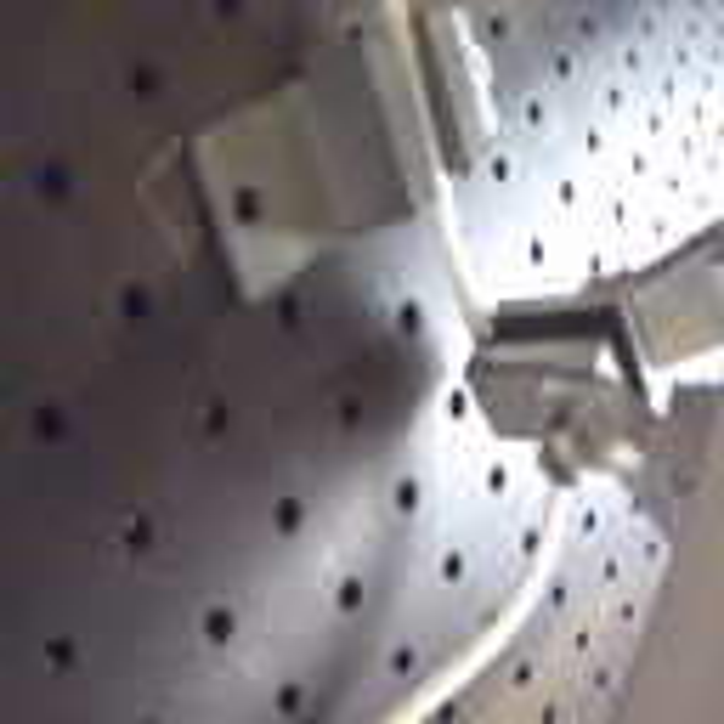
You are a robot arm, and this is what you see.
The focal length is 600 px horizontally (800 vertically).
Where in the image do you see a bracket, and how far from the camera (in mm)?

[313, 172], 131 mm

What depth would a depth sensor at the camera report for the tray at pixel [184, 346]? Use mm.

I can't spot any tray.

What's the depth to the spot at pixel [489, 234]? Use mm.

It's roughly 169 mm from the lens.

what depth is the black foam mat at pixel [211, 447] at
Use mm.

I can't find the black foam mat in this picture.

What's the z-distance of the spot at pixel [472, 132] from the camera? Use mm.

Somewhere near 125 mm.

